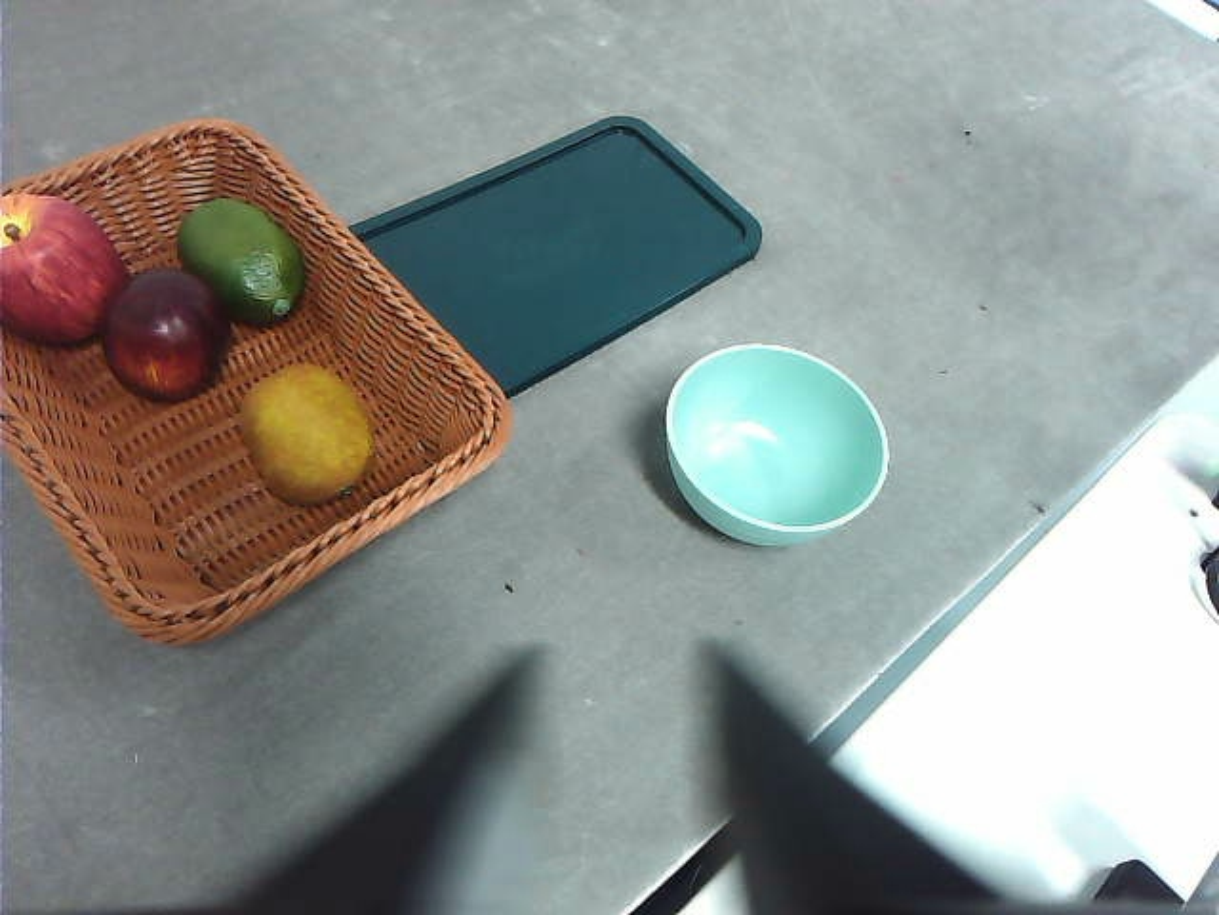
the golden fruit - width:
0.057 meters
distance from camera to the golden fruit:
0.416 meters
